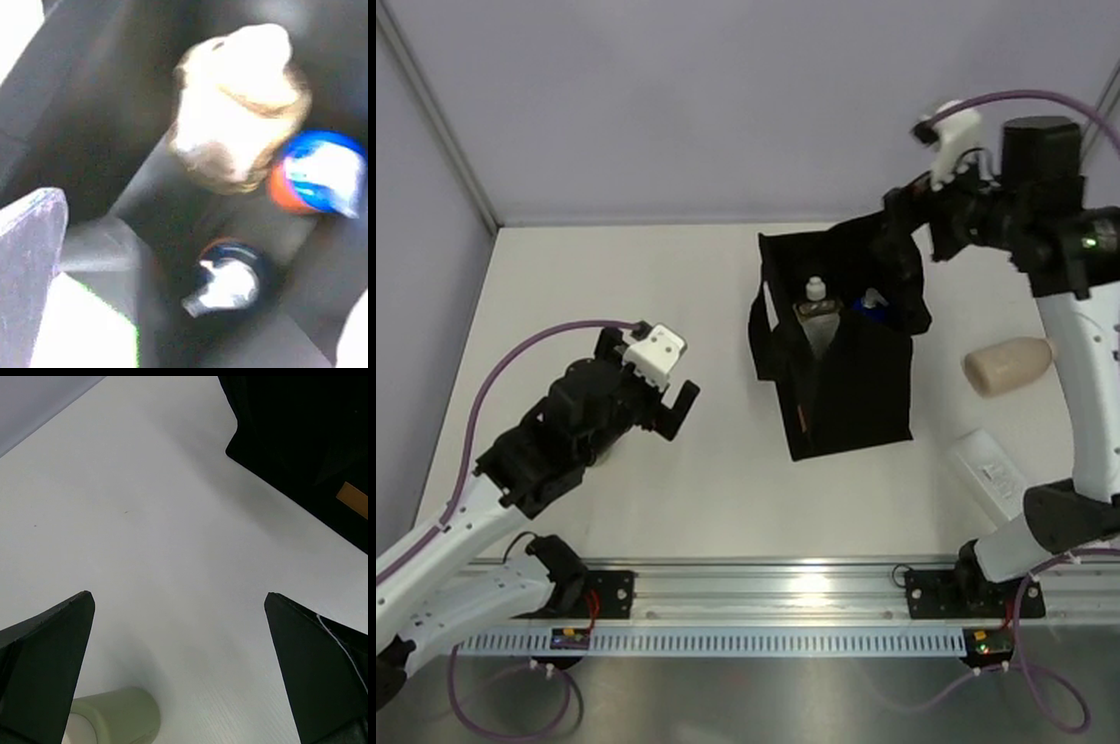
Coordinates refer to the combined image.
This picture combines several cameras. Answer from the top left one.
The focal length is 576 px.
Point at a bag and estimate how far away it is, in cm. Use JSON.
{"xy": [123, 44], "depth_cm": 35.5}
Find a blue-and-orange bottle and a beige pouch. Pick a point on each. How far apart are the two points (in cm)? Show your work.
Blue-and-orange bottle: pixel (317, 173), depth: about 38.6 cm
Beige pouch: pixel (232, 104), depth: about 39.1 cm
Gap across the image: about 7.4 cm
Depth gap = 39.1 - 38.6 = 0.5 cm
Distance = sqrt(gap across the image^2 + depth gap^2) = sqrt(7.4^2 + 0.5^2) = 7.4 cm
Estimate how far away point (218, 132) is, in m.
0.393
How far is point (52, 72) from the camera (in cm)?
30.9
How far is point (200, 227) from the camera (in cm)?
46.2
